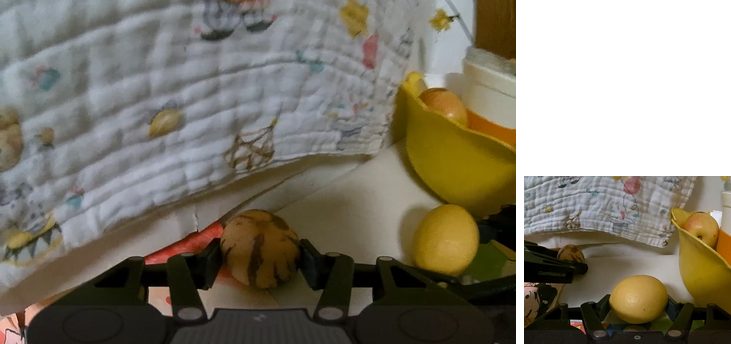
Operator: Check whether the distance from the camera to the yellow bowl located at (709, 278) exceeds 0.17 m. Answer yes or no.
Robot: no
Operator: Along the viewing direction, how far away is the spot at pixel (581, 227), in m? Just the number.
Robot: 0.195
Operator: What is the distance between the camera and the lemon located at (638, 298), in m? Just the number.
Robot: 0.108
